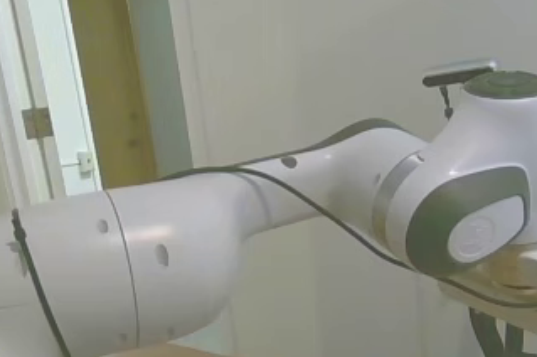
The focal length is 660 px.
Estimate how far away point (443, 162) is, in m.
0.494
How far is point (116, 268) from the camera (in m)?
0.394
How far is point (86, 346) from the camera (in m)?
0.408
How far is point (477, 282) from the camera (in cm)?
65.3
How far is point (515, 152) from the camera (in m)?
0.497
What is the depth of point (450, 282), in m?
0.686
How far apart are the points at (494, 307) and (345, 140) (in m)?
0.231
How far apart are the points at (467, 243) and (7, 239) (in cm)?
32.4
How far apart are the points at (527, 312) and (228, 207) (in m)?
0.336
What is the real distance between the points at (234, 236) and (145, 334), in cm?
8.8
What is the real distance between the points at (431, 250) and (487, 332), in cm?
24.8
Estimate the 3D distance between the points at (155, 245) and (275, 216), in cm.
18.1
